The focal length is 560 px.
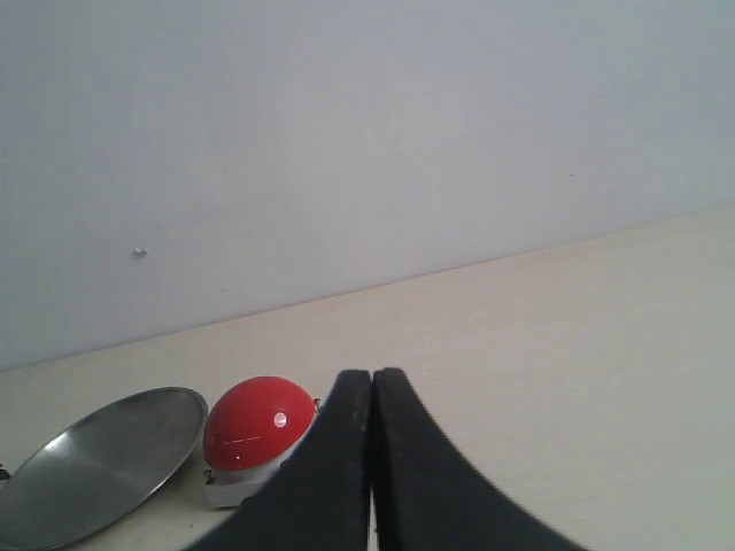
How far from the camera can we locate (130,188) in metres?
0.707

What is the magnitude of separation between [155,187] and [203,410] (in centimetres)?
29.6

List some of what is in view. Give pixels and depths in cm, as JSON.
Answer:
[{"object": "button", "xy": [258, 423], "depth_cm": 42.9}]

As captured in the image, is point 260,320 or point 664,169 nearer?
point 664,169

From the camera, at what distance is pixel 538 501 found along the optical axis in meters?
0.356

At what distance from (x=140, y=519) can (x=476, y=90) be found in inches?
19.91

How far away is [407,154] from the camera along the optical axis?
63.9cm

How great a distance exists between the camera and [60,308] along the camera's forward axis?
2.642 feet

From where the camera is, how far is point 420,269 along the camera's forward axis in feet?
2.301

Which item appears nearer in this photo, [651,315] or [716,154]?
[651,315]

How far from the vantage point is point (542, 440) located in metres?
0.401

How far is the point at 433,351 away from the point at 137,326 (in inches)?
18.32

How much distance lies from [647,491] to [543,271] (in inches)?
12.11

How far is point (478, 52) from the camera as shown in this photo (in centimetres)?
58.1

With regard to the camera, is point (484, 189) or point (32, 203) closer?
point (484, 189)

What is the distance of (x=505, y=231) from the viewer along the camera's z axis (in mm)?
665

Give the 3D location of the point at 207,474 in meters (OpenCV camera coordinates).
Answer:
(-0.122, 0.171, 0.438)

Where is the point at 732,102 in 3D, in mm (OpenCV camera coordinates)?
(367, -150, 573)
